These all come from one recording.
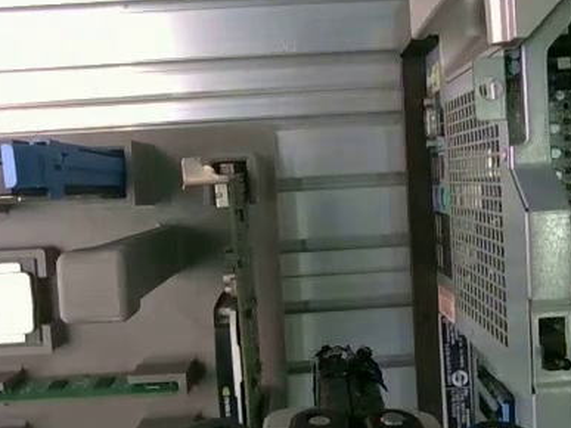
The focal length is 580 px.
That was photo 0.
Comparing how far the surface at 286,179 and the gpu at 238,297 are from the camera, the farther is the surface at 286,179.
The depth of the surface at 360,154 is 37.2 cm.
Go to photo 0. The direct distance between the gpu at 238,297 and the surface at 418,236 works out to 12.4 cm.
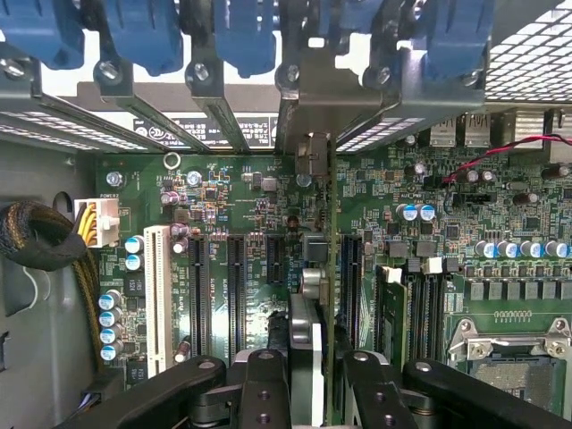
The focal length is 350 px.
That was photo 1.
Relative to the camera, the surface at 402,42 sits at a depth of 7.7 cm.
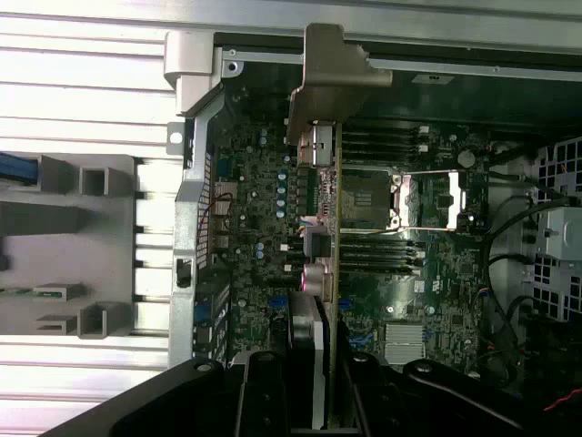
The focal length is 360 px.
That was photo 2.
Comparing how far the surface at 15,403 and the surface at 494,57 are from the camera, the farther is the surface at 15,403.
